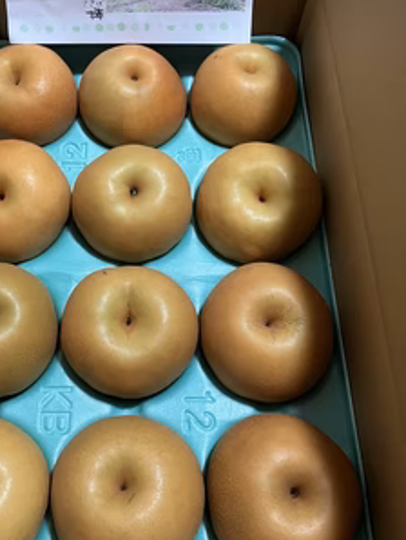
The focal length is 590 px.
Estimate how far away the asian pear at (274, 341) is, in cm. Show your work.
Opposite edges: (266, 262), (266, 403)
Actual size ≈ 9.7 cm
Apparent size = 403 − 262 = 141 px
Depth = focal length × actual size / apparent size = 590 × 9.7 / 141 = 40.6 cm
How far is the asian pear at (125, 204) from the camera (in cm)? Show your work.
Opposite edges: (71, 203), (192, 203)
Actual size ≈ 9.6 cm
Apparent size = 192 − 71 = 121 px
Depth = focal length × actual size / apparent size = 590 × 9.6 / 121 = 46.8 cm
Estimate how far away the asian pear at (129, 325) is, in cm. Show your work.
Opposite edges: (60, 332), (198, 332)
Actual size ≈ 9.5 cm
Apparent size = 198 − 60 = 138 px
Depth = focal length × actual size / apparent size = 590 × 9.5 / 138 = 40.6 cm
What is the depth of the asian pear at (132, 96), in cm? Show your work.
Opposite edges: (78, 96), (186, 96)
Actual size ≈ 9.4 cm
Apparent size = 186 − 78 = 108 px
Depth = focal length × actual size / apparent size = 590 × 9.4 / 108 = 51.4 cm
